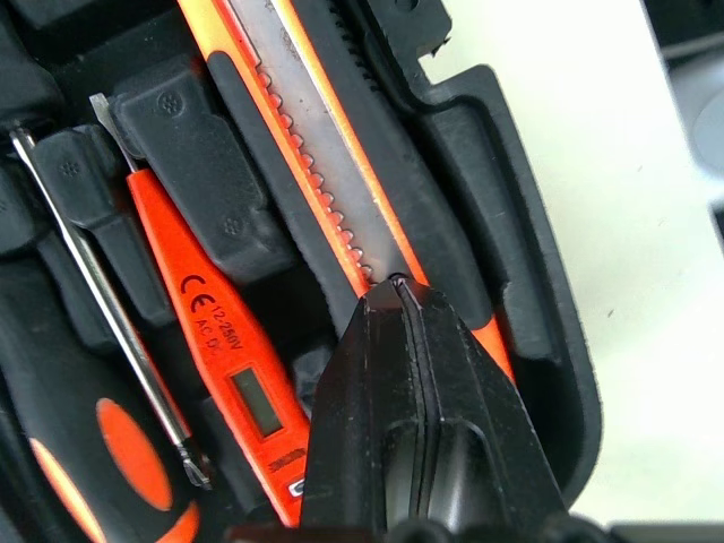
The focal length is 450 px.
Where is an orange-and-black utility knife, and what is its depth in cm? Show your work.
Pixel: (365, 209)
Opposite edges: (285, 219), (418, 153)
Apparent size = √((418 − 285)² + (219 − 153)²) = 148 px
True size ≈ 3.1 cm
Depth = focal length × true size ÷ apparent size = 450 × 3.1 ÷ 148 = 9.4 cm
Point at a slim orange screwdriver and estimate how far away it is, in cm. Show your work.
Pixel: (240, 367)
Opposite edges: (179, 318), (235, 289)
Apparent size = √((235 − 179)² + (318 − 289)²) = 63 px
True size ≈ 1.3 cm
Depth = focal length × true size ÷ apparent size = 450 × 1.3 ÷ 63 = 9.3 cm
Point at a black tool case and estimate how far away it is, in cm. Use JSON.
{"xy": [129, 50], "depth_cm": 10.0}
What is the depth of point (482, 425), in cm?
5.9
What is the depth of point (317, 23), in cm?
8.7
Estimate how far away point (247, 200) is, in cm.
9.1
